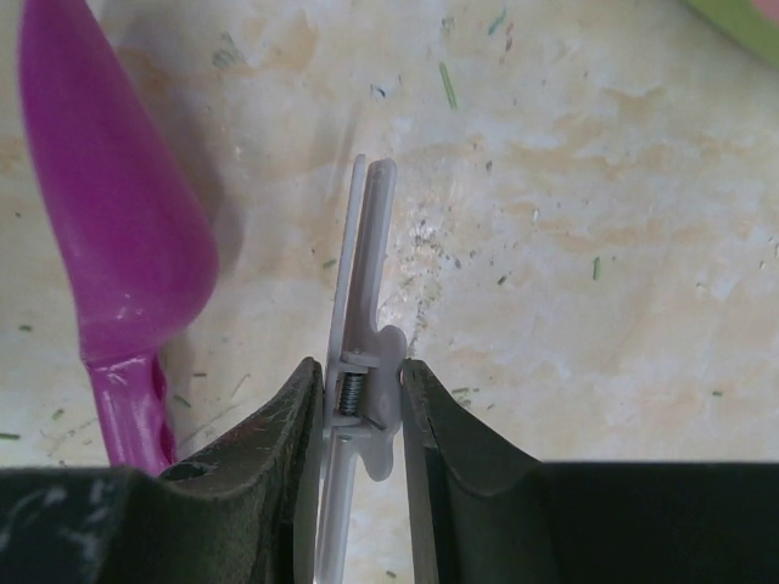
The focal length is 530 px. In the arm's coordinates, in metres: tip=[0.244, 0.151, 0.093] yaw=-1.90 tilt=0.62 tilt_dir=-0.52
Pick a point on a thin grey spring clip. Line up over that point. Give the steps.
Thin grey spring clip: at (366, 268)
Where the gripper would land: (369, 368)
Offset right in the image ≈ 0.001 m
Offset up in the image ≈ 0.025 m
Image right, in the arm's axes = (cos(yaw), sin(yaw)) = (cos(-1.90), sin(-1.90)) = (-0.323, -0.946)
Image up, in the arm's axes = (-sin(yaw), cos(yaw)) = (0.946, -0.323)
Move = offset right * image right + offset up * image up = 0.001 * (-0.323, -0.946) + 0.025 * (0.946, -0.323) = (0.023, -0.009) m
Target = tip + move = (0.244, 0.151) + (0.023, -0.009) = (0.267, 0.142) m
Length of the move = sqrt(0.023^2 + (-0.009)^2) = 0.025 m
Lined up before the move (within 0.02 m)? 0.025 >= 0.02, so no
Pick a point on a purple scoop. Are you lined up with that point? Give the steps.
Purple scoop: at (111, 219)
Where the gripper would land: (369, 368)
Offset right in the image ≈ -0.072 m
Offset up in the image ≈ 0.040 m
Image right, in the arm's axes = (cos(yaw), sin(yaw)) = (cos(-1.90), sin(-1.90)) = (-0.323, -0.946)
Image up, in the arm's axes = (-sin(yaw), cos(yaw)) = (0.946, -0.323)
Move = offset right * image right + offset up * image up = -0.072 * (-0.323, -0.946) + 0.040 * (0.946, -0.323) = (0.061, 0.055) m
Target = tip + move = (0.244, 0.151) + (0.061, 0.055) = (0.305, 0.206) m
Length of the move = sqrt(0.061^2 + 0.055^2) = 0.082 m
Lined up (within 0.02 m)? 0.082 >= 0.02, so no
